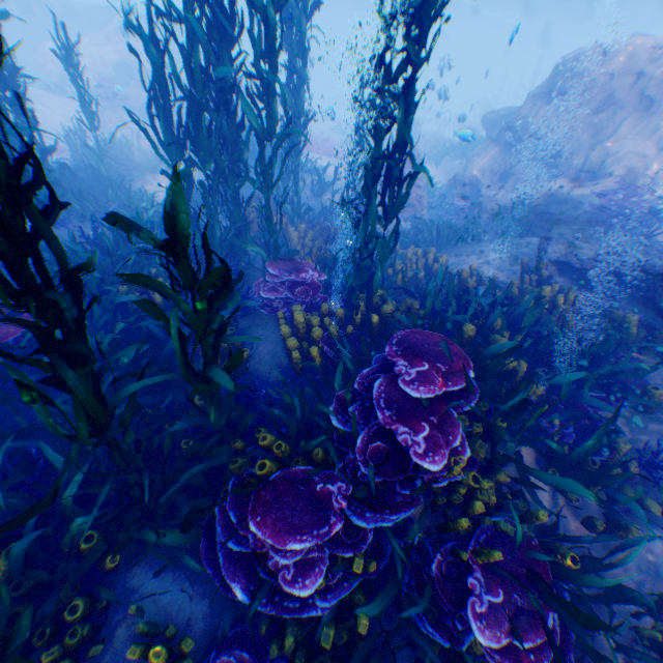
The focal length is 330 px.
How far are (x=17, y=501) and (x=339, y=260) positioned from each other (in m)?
5.94

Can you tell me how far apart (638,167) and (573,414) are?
1014cm

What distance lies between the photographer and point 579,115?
11.0m

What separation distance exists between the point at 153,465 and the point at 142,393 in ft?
4.48

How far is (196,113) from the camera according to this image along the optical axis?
510 cm

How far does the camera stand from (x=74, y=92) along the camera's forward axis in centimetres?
1997

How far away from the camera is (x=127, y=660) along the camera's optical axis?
2902 millimetres

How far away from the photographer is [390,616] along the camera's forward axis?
10.4ft

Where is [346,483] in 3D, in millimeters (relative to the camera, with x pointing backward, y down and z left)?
(-3164, 1449, -143)

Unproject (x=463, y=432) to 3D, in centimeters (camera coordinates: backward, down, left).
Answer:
(-356, 109, -142)

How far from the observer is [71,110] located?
1838cm

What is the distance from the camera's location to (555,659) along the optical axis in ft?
7.81

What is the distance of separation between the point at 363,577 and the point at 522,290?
577cm

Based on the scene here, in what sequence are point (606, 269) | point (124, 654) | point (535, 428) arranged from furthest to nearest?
point (606, 269), point (535, 428), point (124, 654)

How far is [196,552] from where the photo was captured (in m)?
3.52

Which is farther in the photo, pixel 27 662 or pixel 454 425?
pixel 454 425

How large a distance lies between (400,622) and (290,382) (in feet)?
9.48

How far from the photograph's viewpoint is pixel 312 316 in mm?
5457

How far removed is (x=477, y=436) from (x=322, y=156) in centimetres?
1748

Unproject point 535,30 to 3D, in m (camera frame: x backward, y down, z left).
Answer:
(-51.53, -46.78, -31.64)

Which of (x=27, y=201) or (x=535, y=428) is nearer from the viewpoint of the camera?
(x=27, y=201)

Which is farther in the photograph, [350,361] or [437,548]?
[350,361]

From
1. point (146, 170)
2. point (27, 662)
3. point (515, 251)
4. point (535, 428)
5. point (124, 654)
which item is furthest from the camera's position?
point (146, 170)
